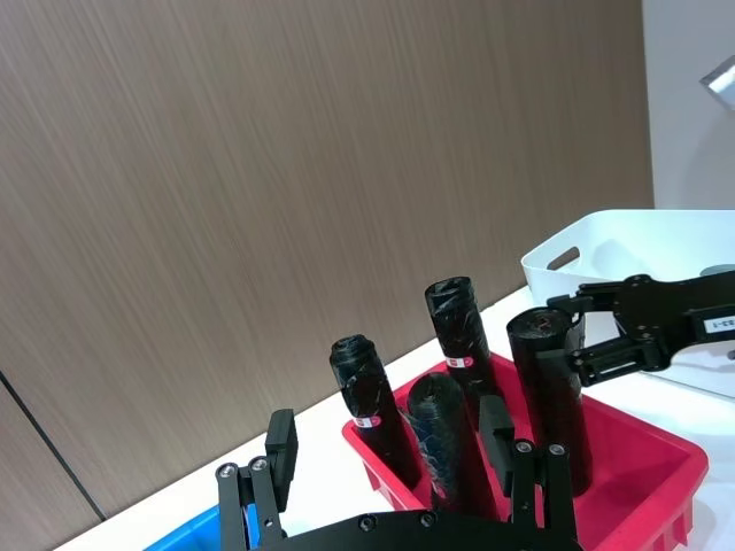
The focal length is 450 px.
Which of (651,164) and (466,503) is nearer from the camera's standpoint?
(466,503)

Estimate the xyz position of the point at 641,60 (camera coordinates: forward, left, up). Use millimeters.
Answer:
(758, -460, 353)

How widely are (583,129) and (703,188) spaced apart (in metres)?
0.242

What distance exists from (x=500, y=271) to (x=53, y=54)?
61.9 cm

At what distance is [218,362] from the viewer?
0.541 metres

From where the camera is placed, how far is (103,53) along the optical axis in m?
0.438

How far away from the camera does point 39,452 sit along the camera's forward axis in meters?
0.472

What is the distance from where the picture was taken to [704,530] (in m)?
0.324

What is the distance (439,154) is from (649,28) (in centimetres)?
45.0

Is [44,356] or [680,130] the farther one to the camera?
[680,130]

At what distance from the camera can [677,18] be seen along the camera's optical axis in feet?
2.297

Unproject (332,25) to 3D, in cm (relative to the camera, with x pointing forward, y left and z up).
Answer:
(52.8, 4.3, 28.6)

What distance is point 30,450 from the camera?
0.468 metres

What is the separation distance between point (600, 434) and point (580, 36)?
60.6 centimetres

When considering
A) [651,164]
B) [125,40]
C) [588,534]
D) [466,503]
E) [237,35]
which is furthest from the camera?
[651,164]

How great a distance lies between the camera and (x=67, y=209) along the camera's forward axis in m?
0.447

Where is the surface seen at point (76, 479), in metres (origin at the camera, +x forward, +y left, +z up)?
(0.494, 0.323, -0.232)

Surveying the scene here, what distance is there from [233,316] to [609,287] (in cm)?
39.9

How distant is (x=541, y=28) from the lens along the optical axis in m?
0.657

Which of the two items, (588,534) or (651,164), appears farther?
(651,164)

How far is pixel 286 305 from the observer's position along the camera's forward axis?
1.859ft

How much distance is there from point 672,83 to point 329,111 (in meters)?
0.594

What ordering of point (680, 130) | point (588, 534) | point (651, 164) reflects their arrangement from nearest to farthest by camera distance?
point (588, 534) → point (680, 130) → point (651, 164)
